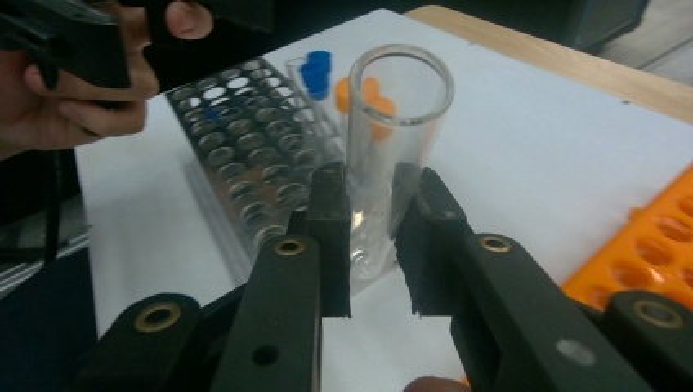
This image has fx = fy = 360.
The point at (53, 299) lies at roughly 31.3 cm from the camera.
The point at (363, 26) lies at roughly 55.2 cm from the camera.
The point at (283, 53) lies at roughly 52.5 cm from the camera.
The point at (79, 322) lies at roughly 29.6 cm from the camera.
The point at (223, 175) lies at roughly 23.8 cm from the camera.
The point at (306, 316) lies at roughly 5.5 cm from the camera.
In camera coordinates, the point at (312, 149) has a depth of 24.5 cm.
